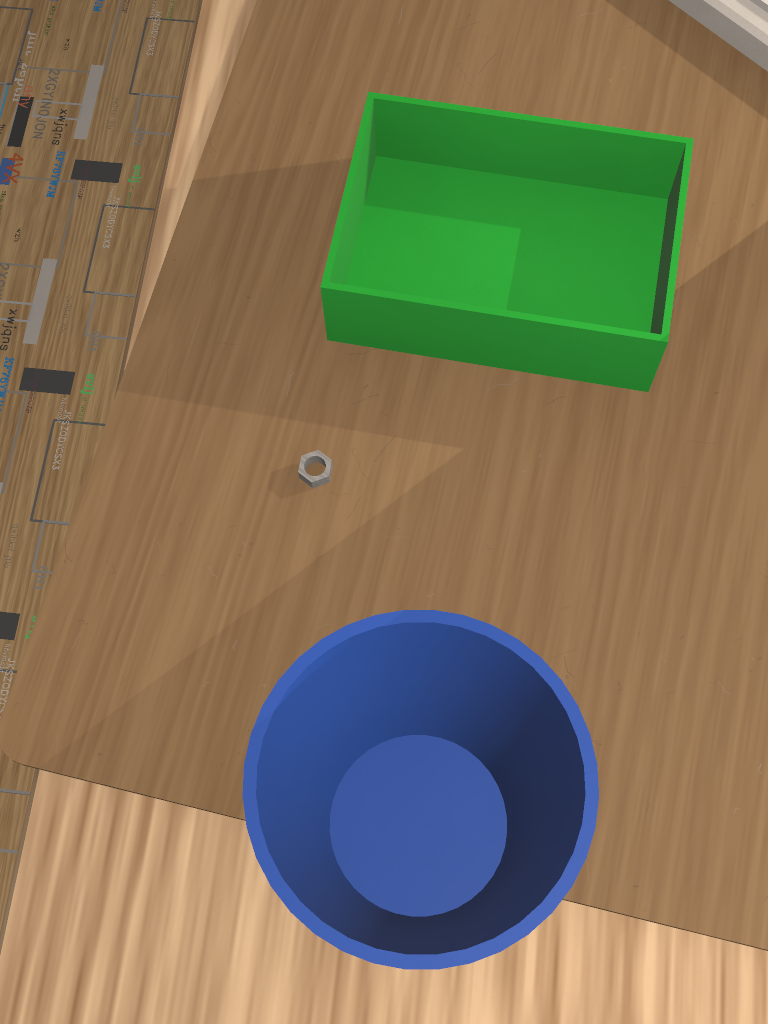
sensor-to-cup at (420, 789) distance	14 inches
the point at (391, 146) ↔ the nut at (315, 459) distance	5 inches
far object the point at (386, 957) vs the nut at (315, 459)	the nut at (315, 459)
the cup at (420, 789) ↔ the tray at (508, 241) distance	7 inches
the tray at (508, 241) depth value	16 inches
3D dist the point at (433, 832) to the point at (641, 238)	8 inches
the point at (365, 947)–the point at (401, 171) distance	10 inches
more distant of the point at (365, 947) / the point at (401, 171)	the point at (401, 171)
